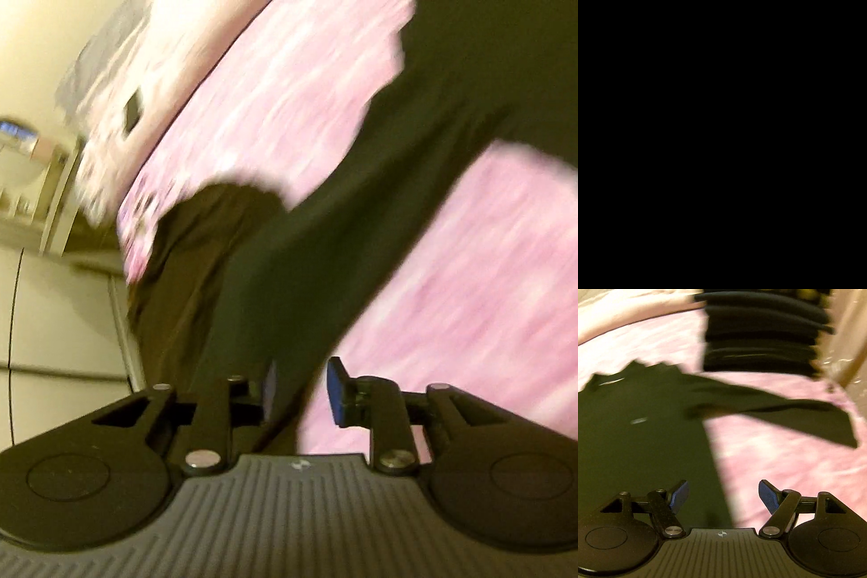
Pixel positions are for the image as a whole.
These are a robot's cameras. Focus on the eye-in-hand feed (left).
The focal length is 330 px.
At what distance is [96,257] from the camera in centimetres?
153.6

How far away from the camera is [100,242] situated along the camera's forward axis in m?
1.521

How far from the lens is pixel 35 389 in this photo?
0.991 metres

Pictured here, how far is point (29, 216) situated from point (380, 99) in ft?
5.686

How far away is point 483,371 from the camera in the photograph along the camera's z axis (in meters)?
0.208

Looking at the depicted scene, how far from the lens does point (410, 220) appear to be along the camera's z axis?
0.837 feet

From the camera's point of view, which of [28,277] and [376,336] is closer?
[376,336]

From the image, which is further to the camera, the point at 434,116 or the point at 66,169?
the point at 66,169

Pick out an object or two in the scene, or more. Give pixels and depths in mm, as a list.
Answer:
- brown garment [200,267]: 396 mm

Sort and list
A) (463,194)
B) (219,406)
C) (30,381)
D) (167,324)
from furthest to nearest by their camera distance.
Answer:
(30,381)
(167,324)
(463,194)
(219,406)

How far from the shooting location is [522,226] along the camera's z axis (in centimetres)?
20.4

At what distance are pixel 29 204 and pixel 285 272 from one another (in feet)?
5.575

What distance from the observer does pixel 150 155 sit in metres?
0.734

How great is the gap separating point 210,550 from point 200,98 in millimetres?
778

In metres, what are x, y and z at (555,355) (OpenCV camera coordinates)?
(0.187, 0.048, 0.171)

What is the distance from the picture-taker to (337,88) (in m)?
0.365

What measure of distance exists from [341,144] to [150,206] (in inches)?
18.72

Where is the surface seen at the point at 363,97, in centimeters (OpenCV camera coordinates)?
(8.6, -22.7, 33.4)
